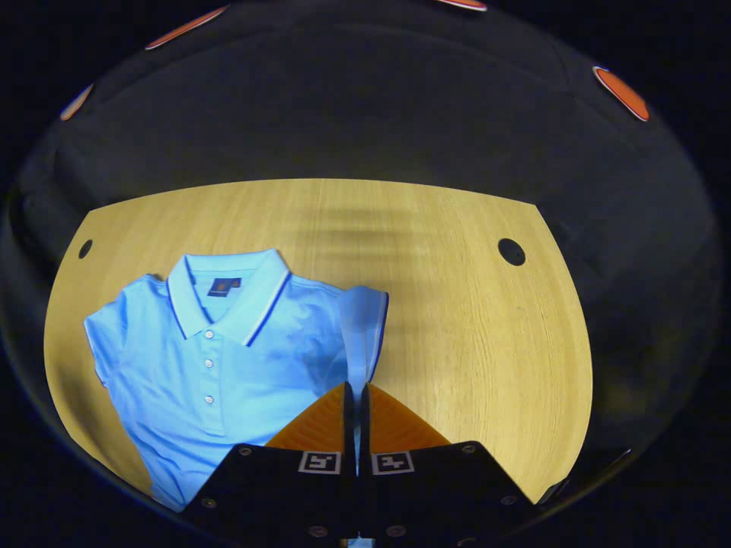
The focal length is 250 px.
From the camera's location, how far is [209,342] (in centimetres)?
21.2

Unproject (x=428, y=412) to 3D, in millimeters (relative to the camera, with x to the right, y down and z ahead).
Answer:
(64, 153, 198)

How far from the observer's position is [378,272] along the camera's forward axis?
0.29 meters

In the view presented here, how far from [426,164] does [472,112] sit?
0.13m

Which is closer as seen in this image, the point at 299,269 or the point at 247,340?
the point at 247,340

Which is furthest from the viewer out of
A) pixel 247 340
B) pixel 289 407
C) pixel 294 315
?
pixel 294 315

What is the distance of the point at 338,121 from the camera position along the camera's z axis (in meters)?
0.26

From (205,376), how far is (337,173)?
379mm

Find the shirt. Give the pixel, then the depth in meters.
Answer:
[223,365], 0.203 meters

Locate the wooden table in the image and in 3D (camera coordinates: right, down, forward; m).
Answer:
(474, 350), at (0.122, 0.095, 0.238)

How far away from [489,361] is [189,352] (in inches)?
13.12

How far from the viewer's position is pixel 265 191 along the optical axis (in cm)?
35.4

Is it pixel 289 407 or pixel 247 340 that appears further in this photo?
pixel 247 340

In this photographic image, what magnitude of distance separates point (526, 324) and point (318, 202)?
0.35 m

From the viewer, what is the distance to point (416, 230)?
331 millimetres

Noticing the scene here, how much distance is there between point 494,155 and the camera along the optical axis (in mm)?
306

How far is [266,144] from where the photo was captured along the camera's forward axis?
0.29 meters

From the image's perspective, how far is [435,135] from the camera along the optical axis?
284 mm

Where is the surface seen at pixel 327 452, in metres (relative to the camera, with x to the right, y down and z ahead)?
(-0.013, 0.071, 0.063)
